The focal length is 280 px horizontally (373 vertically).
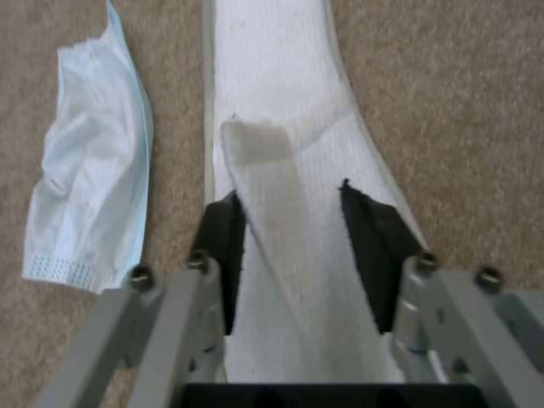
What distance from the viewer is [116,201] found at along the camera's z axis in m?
0.156

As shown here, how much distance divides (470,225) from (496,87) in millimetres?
69

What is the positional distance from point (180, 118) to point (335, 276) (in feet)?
0.404

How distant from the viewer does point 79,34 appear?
20.3 cm

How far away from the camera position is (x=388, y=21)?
179mm

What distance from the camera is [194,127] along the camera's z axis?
17.9 centimetres

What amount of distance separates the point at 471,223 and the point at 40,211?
9.20 inches

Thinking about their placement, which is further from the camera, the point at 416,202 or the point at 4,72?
the point at 4,72

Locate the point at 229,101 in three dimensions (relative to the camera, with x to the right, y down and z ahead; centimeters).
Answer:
(-3.0, -5.1, 18.3)

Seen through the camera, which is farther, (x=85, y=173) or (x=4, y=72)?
(x=4, y=72)

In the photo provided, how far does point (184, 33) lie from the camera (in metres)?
0.196

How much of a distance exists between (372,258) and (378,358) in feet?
0.177

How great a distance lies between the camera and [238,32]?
194 mm

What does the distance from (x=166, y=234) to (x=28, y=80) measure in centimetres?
14.2

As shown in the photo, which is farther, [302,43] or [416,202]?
[302,43]

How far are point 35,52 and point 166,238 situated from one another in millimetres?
155

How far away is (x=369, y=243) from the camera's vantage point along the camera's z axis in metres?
0.103

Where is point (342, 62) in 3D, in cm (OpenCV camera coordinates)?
(4.4, -6.8, 17.6)

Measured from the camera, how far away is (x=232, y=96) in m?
0.184

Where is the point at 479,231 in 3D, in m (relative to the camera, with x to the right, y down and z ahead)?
(0.105, 0.011, 0.140)

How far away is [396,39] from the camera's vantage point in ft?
0.573
